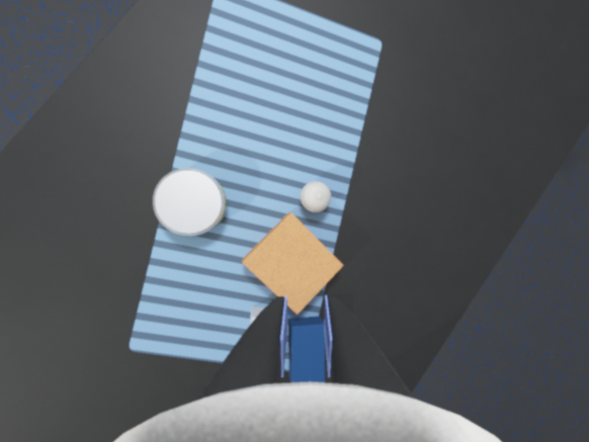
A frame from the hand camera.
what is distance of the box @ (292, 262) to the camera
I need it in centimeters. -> 37.5 centimeters, roughly.
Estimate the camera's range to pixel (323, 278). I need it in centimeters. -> 38.2 centimeters from the camera.
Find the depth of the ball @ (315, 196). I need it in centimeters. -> It's 36.9 centimeters away.
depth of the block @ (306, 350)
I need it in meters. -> About 0.384 meters.
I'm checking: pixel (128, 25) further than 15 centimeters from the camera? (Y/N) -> Y
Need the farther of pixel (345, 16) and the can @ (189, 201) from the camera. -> It would be pixel (345, 16).
